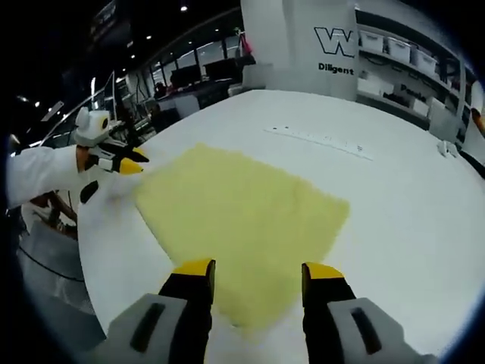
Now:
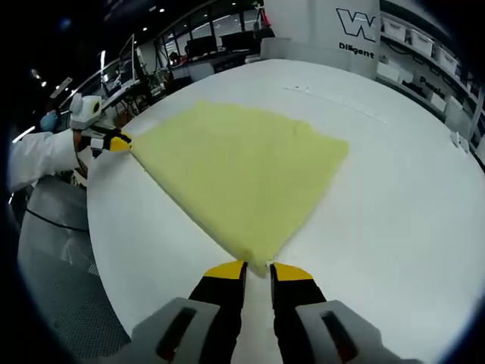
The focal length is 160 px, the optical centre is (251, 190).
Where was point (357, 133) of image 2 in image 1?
[342, 182]
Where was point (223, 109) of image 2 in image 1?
[202, 165]
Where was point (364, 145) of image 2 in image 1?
[349, 199]
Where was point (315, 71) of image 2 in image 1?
[297, 102]
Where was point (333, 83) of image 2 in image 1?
[315, 116]
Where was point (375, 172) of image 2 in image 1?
[360, 231]
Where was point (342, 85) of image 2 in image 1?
[326, 116]
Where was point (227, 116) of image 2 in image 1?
[206, 175]
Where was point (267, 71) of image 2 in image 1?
[249, 108]
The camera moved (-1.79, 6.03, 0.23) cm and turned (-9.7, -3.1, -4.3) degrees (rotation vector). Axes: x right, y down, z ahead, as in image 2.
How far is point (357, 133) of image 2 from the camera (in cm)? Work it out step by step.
In image 1: (342, 182)
Lens distortion: too large to triangulate
Depth ≈ 22.2 cm
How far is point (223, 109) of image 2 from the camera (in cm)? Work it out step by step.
In image 1: (202, 165)
Lens distortion: too large to triangulate
Depth ≈ 30.7 cm
